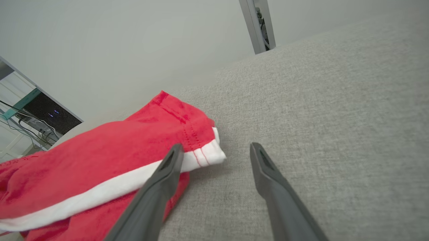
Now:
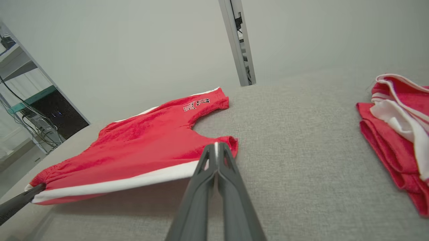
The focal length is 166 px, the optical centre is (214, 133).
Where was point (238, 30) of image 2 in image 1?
out of view
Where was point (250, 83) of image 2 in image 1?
[267, 47]
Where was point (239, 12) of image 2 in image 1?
out of view
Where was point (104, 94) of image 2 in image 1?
[89, 87]
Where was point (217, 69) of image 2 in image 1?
[221, 33]
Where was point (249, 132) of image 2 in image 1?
[327, 157]
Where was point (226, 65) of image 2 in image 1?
[233, 25]
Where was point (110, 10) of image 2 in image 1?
out of view
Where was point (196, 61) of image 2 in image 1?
[191, 26]
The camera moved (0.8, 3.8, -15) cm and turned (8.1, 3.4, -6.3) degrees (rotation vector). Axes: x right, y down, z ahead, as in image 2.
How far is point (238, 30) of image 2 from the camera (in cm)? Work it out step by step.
Same point in image 1: out of view, so can't triangulate
Depth ≈ 60.7 cm
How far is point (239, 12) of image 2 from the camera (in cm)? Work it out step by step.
Same point in image 1: out of view, so can't triangulate
Depth ≈ 56.5 cm
